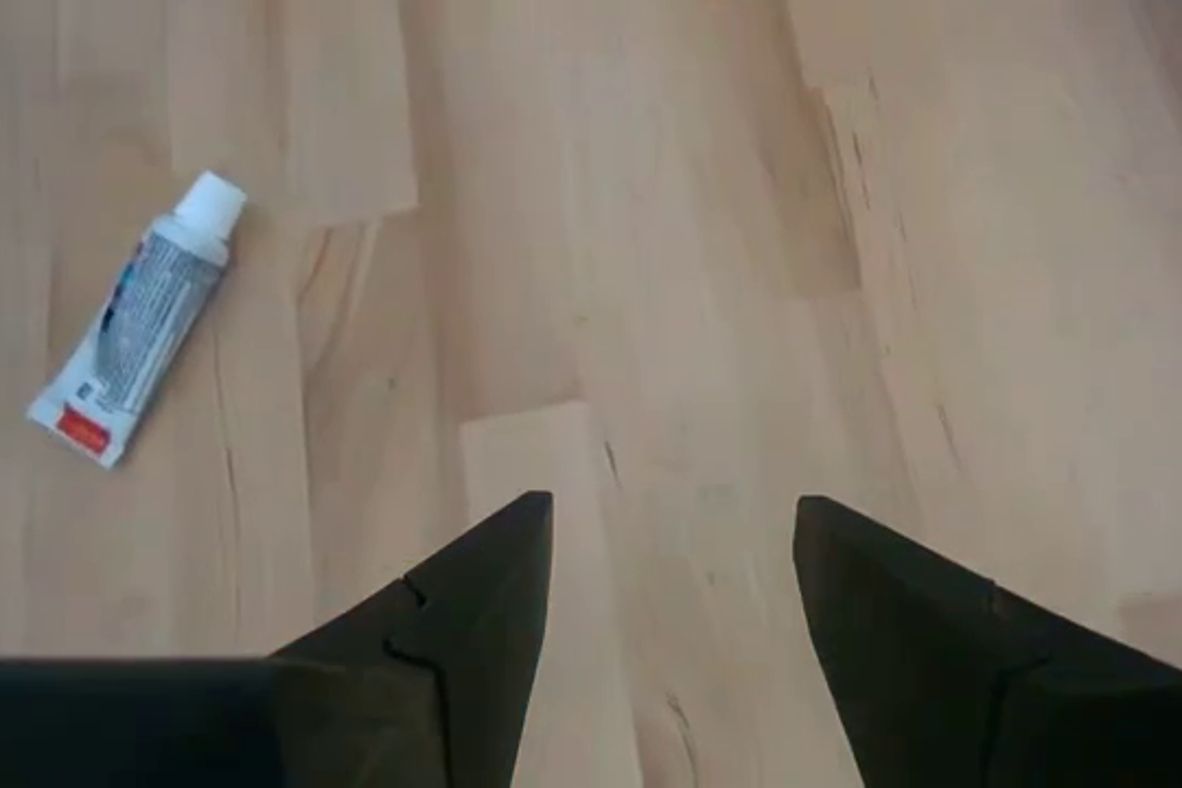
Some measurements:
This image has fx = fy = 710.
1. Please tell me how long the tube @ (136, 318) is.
The span of the tube @ (136, 318) along its longest direction is 10.1cm.
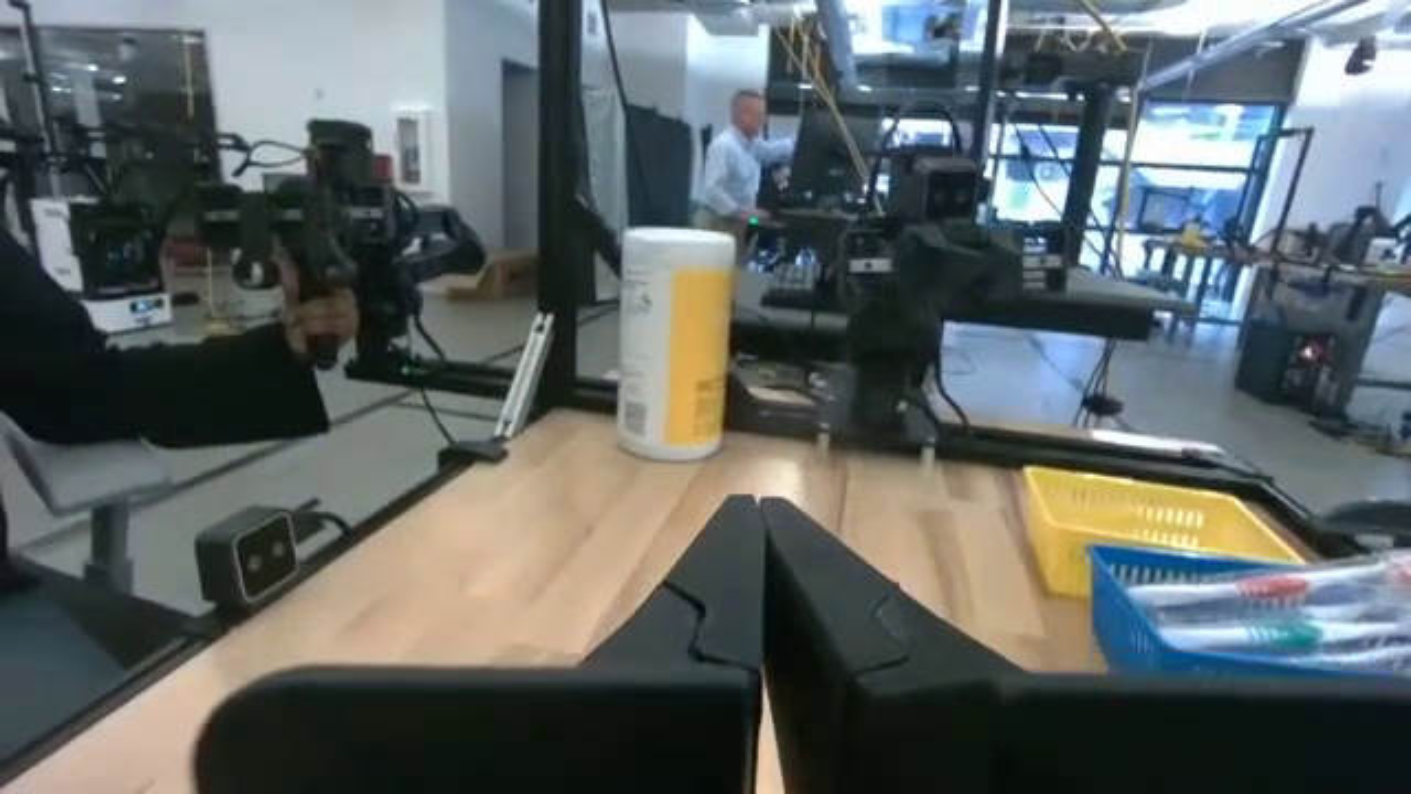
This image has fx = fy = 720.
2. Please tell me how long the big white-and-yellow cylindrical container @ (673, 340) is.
The span of the big white-and-yellow cylindrical container @ (673, 340) along its longest direction is 21.6cm.
